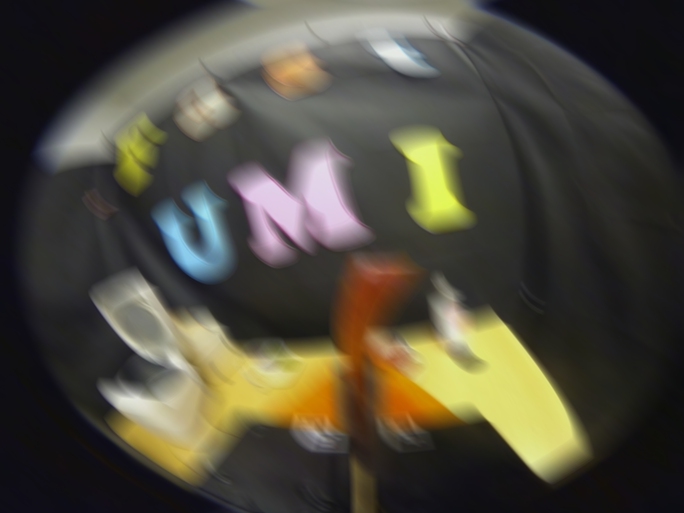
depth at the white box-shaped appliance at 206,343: 61 centimeters
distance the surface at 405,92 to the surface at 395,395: 83 centimeters
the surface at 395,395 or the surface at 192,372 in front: The surface at 395,395
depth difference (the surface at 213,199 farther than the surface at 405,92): 15 centimeters
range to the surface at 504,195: 57 centimeters
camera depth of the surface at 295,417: 7 centimeters
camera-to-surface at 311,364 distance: 56 centimeters
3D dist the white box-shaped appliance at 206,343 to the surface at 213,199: 55 centimeters
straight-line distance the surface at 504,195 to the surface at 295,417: 79 centimeters
